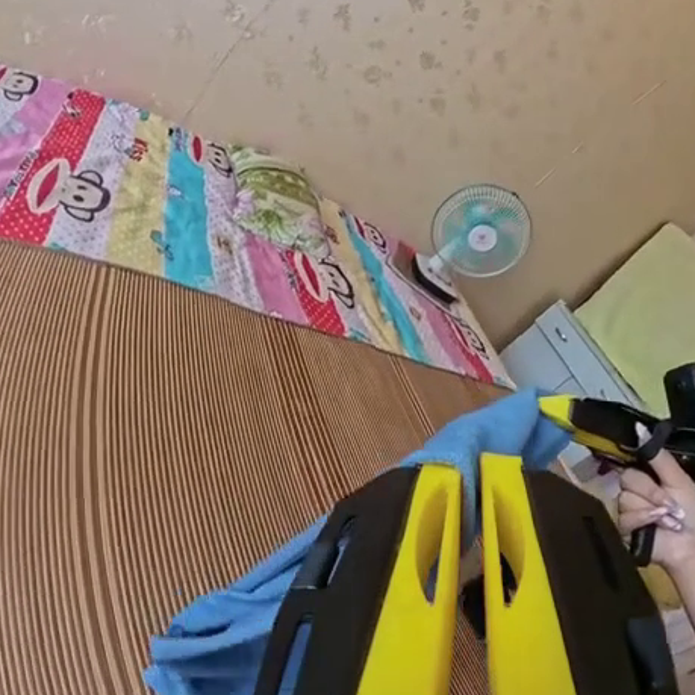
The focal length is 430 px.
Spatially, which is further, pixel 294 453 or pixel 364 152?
pixel 364 152

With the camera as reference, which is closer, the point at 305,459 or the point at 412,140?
the point at 305,459

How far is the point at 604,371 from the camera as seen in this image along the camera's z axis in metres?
1.86

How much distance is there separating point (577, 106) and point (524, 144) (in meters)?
0.26

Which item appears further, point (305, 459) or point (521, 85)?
point (521, 85)

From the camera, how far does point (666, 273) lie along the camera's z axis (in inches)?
71.98

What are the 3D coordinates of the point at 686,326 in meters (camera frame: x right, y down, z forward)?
(1.627, -0.204, 1.695)

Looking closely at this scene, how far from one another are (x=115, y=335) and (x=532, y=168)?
1.58 metres

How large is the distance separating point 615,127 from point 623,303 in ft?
3.09

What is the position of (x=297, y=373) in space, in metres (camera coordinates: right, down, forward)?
(-0.083, 0.041, 0.732)

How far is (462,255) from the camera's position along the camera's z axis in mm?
1466

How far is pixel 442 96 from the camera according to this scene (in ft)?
4.25

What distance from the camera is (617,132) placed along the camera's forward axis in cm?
147.5

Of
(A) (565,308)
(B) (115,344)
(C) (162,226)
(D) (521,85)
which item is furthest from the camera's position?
(A) (565,308)

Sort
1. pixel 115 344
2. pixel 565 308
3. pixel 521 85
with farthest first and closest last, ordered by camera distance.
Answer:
pixel 565 308 > pixel 521 85 > pixel 115 344

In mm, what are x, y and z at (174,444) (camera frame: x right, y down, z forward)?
(-206, 101, 491)

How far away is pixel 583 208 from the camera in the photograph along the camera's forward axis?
69.27 inches

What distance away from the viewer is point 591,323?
6.793ft

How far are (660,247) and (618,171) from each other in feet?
1.88

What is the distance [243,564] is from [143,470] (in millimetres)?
148

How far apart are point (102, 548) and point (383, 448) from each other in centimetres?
48.0

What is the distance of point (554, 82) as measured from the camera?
1.30m

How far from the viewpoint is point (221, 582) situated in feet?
1.28
